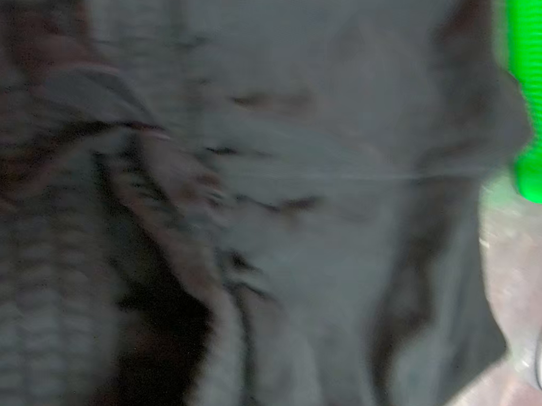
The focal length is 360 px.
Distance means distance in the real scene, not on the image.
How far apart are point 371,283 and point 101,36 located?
19.7 centimetres

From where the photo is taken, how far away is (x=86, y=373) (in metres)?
0.14

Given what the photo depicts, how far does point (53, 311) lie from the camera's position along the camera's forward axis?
136 millimetres

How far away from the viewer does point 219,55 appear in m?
0.16

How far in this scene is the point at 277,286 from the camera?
187 millimetres

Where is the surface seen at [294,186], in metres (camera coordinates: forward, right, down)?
(0.196, 0.010, -0.008)

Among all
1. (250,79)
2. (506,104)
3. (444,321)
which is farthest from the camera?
(506,104)

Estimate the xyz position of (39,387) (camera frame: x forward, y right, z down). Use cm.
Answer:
(13.0, -9.4, 7.0)

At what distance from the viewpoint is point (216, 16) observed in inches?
6.20

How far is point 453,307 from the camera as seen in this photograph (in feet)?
0.95

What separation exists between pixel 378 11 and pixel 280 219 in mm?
143

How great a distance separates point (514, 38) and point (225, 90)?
431mm

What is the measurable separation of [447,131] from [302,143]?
0.474 ft

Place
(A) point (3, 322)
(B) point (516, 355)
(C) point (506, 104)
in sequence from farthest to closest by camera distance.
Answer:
(B) point (516, 355)
(C) point (506, 104)
(A) point (3, 322)

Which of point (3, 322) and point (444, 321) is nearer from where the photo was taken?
point (3, 322)

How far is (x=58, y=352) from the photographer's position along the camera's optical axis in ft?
0.44

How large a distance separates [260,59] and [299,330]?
13.0cm

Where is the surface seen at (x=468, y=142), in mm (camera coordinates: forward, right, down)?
(289, 139, -40)

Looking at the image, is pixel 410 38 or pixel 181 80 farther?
pixel 410 38

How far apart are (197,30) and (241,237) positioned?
0.09 metres

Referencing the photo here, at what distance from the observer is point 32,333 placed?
0.435 feet

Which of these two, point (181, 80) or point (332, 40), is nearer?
point (181, 80)

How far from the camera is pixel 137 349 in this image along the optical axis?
15.1cm
